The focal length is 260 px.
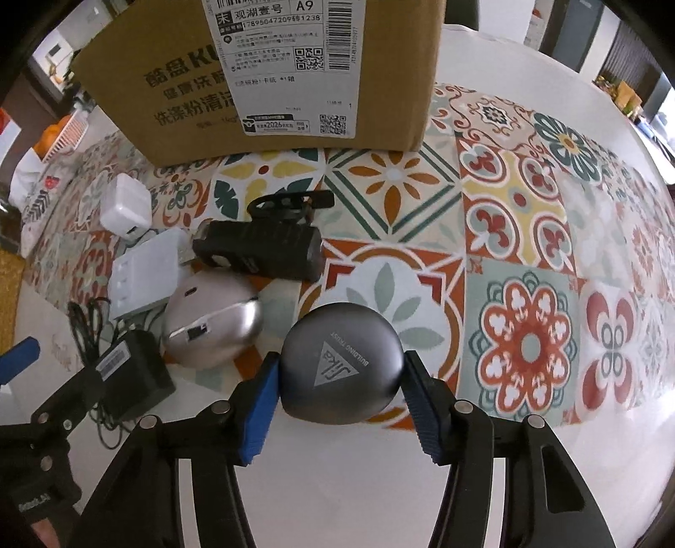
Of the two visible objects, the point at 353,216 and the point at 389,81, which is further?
the point at 353,216

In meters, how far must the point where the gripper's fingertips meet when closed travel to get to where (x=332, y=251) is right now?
0.06

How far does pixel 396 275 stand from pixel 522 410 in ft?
0.36

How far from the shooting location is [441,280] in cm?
13.4

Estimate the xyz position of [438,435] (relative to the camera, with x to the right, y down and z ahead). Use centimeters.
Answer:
(3.0, 4.4, 6.7)

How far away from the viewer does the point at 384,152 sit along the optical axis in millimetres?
160

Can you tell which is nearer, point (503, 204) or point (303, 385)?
point (303, 385)

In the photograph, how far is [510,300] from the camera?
12.7 cm

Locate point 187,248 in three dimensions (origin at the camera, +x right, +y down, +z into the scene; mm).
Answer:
(-94, -26, 139)

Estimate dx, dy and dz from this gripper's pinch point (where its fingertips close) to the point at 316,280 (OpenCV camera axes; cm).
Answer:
(-1.4, -4.2, 0.7)

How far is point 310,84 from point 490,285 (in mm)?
150

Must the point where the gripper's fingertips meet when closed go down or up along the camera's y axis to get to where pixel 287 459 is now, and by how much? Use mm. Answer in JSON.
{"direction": "down", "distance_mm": 56}

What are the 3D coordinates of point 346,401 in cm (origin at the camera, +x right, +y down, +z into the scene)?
(0.2, 4.5, 9.8)

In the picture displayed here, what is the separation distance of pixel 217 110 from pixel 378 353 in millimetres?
171

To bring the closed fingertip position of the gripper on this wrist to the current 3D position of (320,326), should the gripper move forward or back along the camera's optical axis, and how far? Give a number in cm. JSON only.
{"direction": "back", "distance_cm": 2.2}

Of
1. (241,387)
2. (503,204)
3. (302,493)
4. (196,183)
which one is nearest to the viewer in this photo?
(241,387)

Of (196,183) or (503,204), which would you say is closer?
(503,204)

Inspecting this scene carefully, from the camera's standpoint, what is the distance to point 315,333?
0.348 feet

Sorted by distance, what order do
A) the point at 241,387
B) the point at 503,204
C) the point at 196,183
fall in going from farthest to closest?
the point at 196,183
the point at 503,204
the point at 241,387

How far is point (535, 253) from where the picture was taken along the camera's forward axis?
132mm

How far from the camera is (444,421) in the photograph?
0.229 ft

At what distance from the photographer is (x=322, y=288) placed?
140 millimetres

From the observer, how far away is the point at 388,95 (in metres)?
0.11

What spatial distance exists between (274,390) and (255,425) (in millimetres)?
27

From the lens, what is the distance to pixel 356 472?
113 mm

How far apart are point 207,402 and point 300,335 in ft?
0.27

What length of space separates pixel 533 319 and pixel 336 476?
0.14 metres
